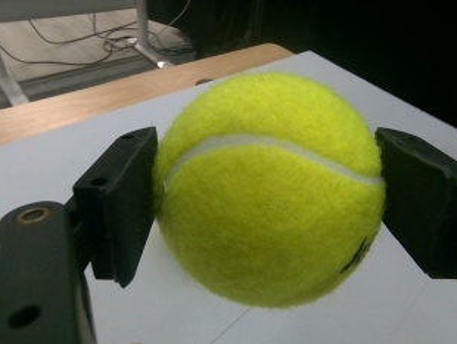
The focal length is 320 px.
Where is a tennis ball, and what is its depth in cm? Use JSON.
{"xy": [269, 183], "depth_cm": 7.8}
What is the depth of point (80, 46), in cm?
198.2
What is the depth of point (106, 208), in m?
0.075
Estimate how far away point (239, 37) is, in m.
1.769
